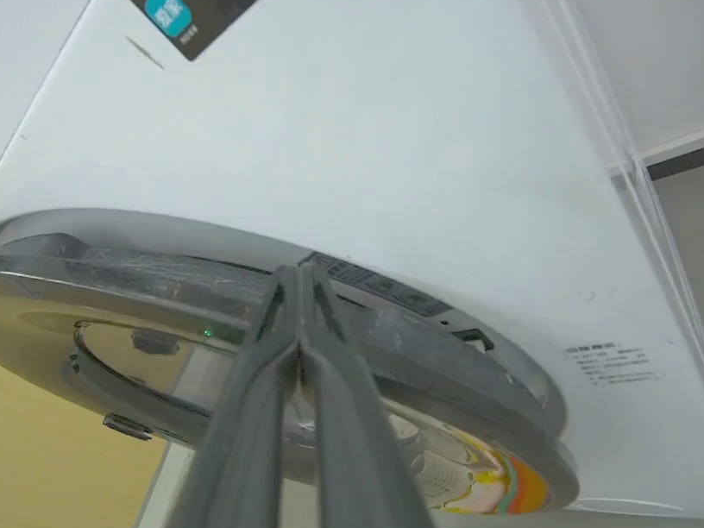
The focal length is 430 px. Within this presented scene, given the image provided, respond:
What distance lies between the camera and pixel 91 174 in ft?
0.563

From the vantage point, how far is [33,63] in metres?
0.135

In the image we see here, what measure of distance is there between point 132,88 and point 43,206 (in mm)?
106

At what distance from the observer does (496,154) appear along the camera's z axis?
137mm

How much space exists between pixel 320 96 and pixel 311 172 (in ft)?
0.100

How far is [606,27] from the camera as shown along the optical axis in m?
0.577

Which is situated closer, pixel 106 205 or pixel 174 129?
pixel 174 129

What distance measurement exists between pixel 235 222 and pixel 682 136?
77.5 cm

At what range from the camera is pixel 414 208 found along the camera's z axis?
0.521 ft

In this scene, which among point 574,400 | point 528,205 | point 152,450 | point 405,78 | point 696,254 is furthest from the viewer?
point 152,450

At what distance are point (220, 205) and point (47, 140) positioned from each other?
0.258 ft

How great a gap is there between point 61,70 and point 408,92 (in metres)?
0.120

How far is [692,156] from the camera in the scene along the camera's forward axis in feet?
2.370

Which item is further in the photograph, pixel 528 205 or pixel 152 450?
pixel 152 450

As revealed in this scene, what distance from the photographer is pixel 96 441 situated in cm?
100.9

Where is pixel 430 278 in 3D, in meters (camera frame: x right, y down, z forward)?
(0.032, 0.006, 0.186)

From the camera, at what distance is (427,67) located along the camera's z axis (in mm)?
119

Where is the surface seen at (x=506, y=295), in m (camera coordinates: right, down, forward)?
(0.063, 0.013, 0.189)

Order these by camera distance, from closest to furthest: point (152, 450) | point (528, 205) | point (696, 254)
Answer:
point (528, 205)
point (696, 254)
point (152, 450)

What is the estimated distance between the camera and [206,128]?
0.144 meters

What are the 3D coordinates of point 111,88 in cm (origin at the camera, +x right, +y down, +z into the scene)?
(-8.4, -6.2, 13.7)

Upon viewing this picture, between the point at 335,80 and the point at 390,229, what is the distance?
0.063 m
